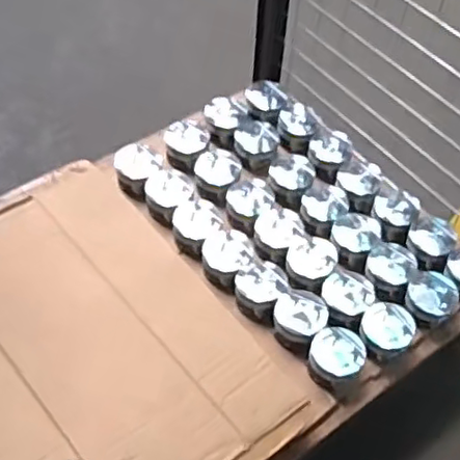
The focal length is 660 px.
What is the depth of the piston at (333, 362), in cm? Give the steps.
Opposite edges: (337, 326), (337, 391)
Actual span ≈ 10.1 cm
Apparent span = 391 - 326 = 65 px
Depth = focal length · actual span / apparent span = 660 · 10.1 / 65 = 102.6 cm
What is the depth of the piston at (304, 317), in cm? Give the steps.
Opposite edges: (316, 295), (279, 341)
Actual span ≈ 9.5 cm
Apparent span = √((316 - 279)² + (341 - 295)²) = 59 px
Depth = focal length · actual span / apparent span = 660 · 9.5 / 59 = 106.3 cm
